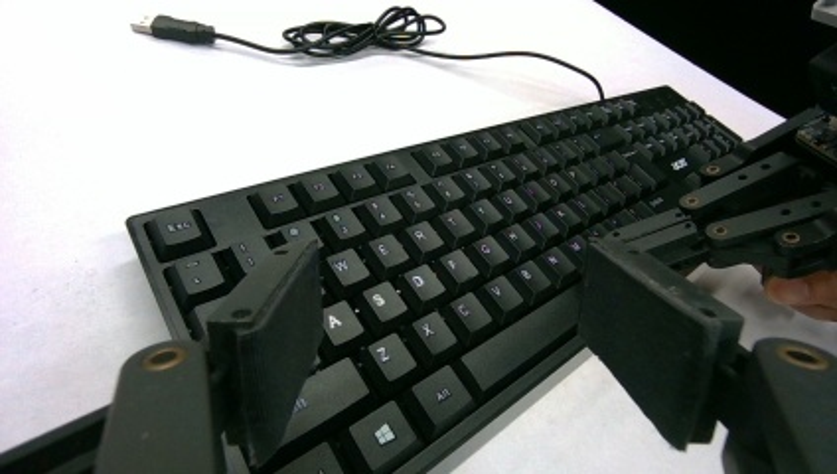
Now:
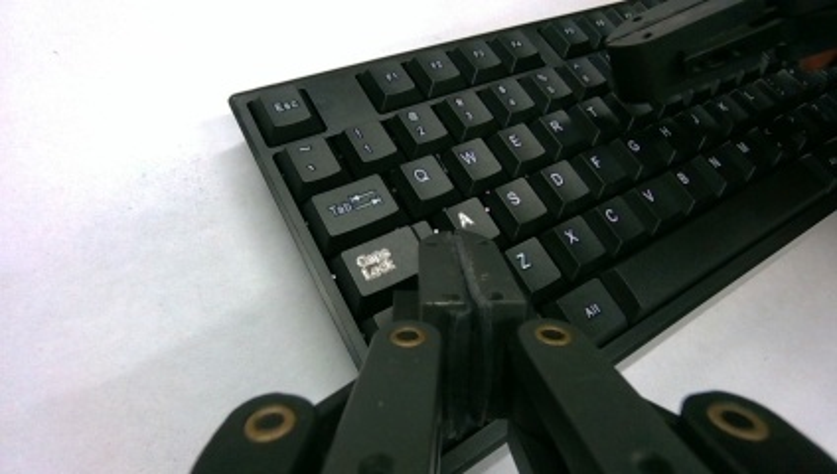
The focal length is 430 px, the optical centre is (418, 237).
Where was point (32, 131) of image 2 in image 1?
out of view
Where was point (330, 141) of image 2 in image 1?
[218, 255]
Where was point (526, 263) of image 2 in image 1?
[385, 356]
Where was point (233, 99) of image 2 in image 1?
[130, 221]
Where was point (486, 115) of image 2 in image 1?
[359, 228]
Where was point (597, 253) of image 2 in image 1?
[449, 343]
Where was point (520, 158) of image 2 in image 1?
[386, 265]
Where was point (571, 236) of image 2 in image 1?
[427, 329]
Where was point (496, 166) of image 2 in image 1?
[365, 272]
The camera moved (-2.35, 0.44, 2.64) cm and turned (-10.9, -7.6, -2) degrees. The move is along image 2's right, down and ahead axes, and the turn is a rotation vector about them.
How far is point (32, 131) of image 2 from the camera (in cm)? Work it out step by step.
Match in image 1: out of view, so can't triangulate
Depth by eye ≈ 13.8 cm
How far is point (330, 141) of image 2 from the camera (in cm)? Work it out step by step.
Match in image 1: (218, 255)
Lens distortion: small
Without the rotation = (218, 255) rotated by (10.9, 7.6, 2) degrees = (283, 168)
Parallax in x = 283 − 330 = -47 px
Pixels from centre = 283 − 418 = -135 px
Depth = (focal length × move right − pixels from centre × move ahead) ÷ parallax = (430 × (-2.35) − (-135) × 2.64) ÷ (-47) = (-1010.5 − (-356.4)) ÷ (-47) = -654.1 ÷ (-47) = 13.9 cm
